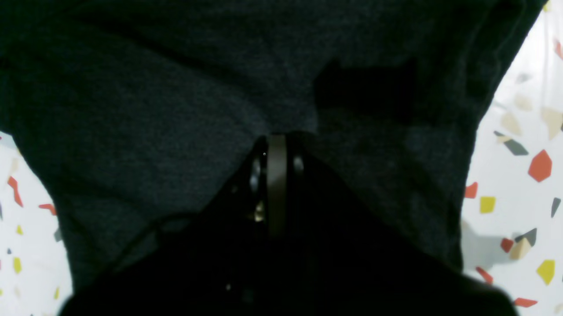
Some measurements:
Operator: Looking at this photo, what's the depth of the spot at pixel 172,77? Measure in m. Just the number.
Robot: 0.127
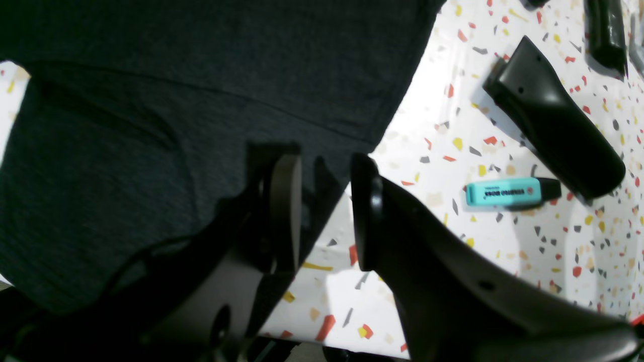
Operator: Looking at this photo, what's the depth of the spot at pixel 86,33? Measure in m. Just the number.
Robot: 0.173
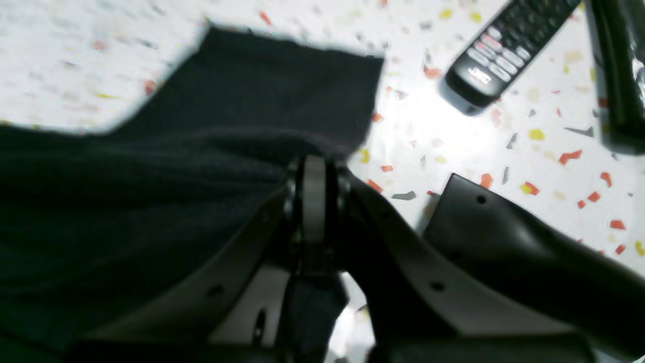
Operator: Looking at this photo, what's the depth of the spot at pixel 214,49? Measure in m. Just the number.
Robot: 0.234
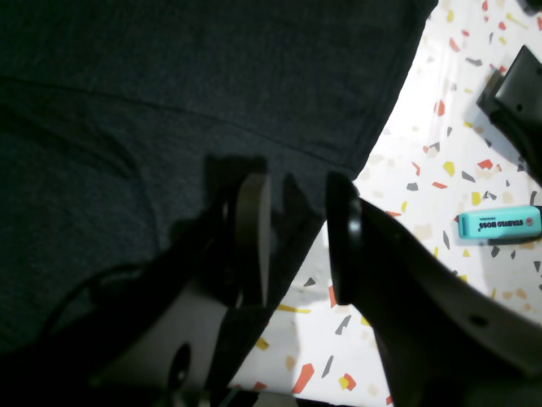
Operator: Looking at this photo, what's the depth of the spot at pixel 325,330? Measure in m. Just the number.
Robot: 0.214
